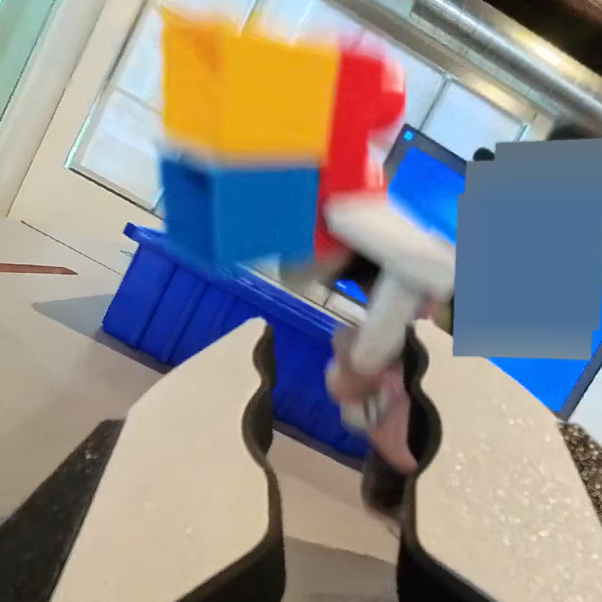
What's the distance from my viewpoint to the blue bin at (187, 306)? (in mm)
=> 500
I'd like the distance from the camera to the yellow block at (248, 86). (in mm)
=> 143
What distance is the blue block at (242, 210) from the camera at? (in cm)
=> 15.5
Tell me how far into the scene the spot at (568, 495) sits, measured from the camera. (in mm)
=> 74
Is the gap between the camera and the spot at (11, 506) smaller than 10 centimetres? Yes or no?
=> No.
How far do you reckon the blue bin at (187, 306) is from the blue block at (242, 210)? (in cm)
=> 35.7
